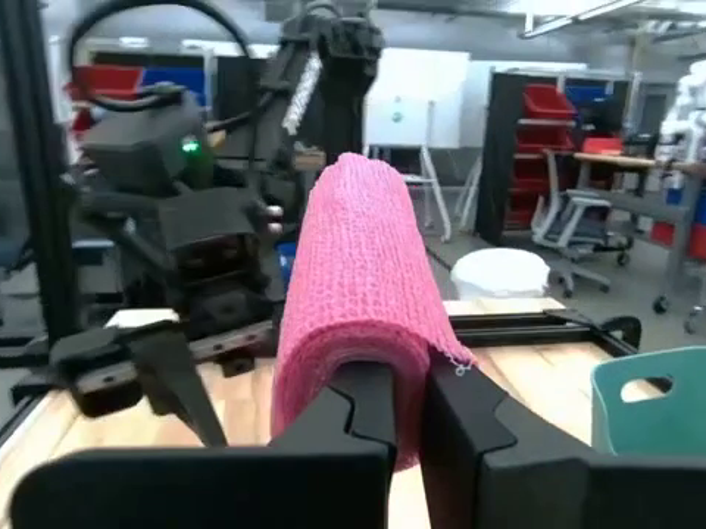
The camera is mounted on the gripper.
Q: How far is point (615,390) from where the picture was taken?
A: 39 centimeters
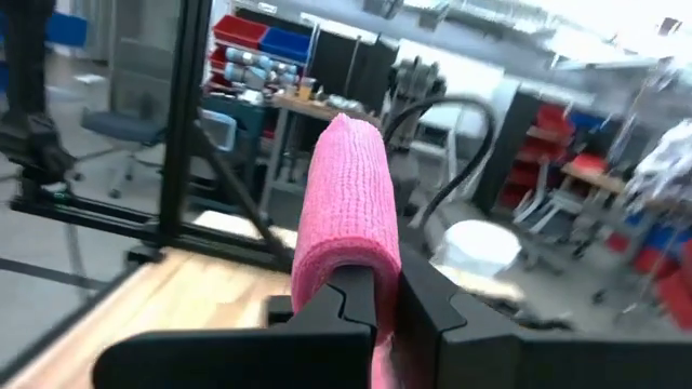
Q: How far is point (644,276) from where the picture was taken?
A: 261 centimeters
